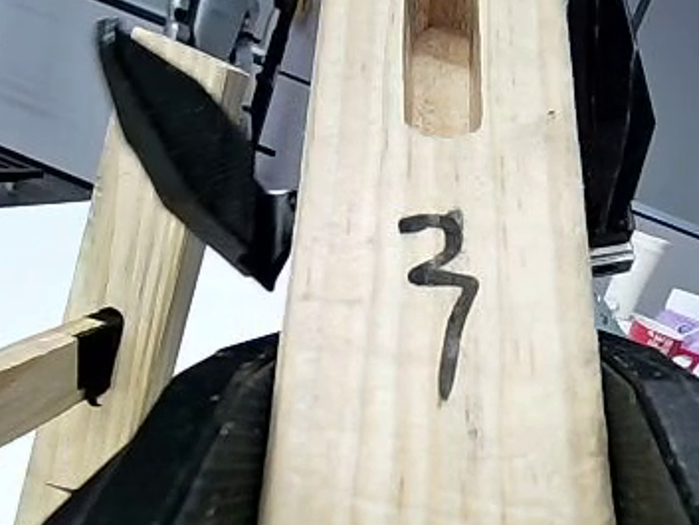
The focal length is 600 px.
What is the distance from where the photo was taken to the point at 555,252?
0.077 meters

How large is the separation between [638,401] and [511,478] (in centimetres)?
1.8

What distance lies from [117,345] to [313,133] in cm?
15.5

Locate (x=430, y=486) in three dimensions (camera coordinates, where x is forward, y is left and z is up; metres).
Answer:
(0.066, -0.009, -0.025)

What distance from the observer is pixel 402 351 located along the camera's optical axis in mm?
74

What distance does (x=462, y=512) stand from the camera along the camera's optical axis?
6.4 cm

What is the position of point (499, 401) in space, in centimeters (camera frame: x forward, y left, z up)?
(6.9, -1.8, -1.7)

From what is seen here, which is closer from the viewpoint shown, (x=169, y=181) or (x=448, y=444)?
(x=448, y=444)

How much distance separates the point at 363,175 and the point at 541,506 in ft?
0.163

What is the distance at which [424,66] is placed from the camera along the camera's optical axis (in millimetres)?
101

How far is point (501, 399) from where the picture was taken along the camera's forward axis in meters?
0.069

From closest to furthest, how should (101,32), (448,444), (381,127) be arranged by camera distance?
(448,444), (381,127), (101,32)

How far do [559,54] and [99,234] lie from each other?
0.175 m

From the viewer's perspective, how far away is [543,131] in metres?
0.086

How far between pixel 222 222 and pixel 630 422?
9.1cm

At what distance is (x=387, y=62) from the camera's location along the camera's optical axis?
0.311 ft

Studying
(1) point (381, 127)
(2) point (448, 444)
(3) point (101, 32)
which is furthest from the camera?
(3) point (101, 32)

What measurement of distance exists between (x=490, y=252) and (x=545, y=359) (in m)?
0.017

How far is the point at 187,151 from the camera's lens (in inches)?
4.91

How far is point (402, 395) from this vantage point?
71 mm

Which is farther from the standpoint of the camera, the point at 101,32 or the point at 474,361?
the point at 101,32

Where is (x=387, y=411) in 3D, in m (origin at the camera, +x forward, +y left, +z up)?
(0.070, -0.004, -0.018)

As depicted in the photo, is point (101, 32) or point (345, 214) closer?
point (345, 214)
